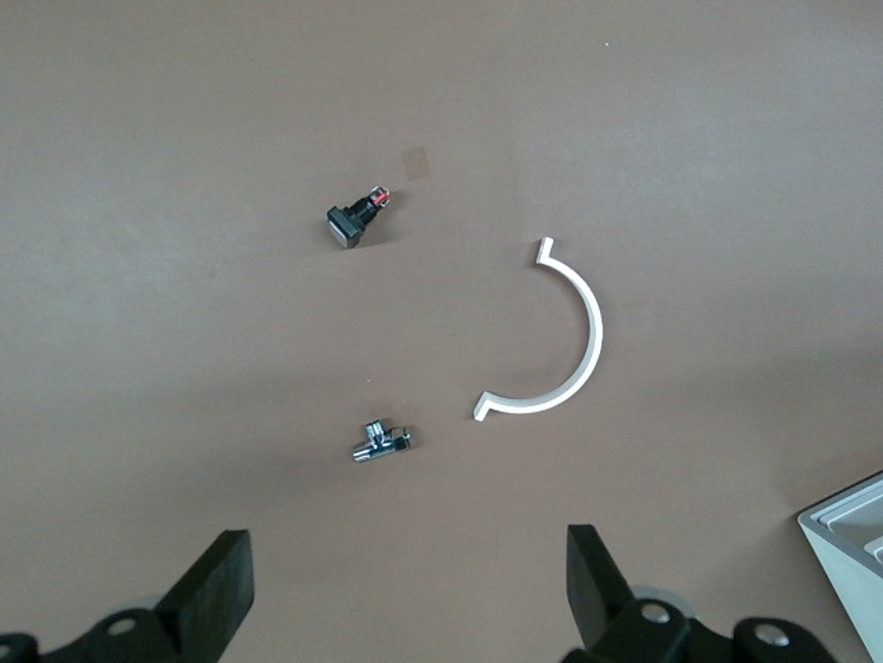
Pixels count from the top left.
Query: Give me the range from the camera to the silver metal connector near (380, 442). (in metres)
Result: Somewhere near 0.548 meters.
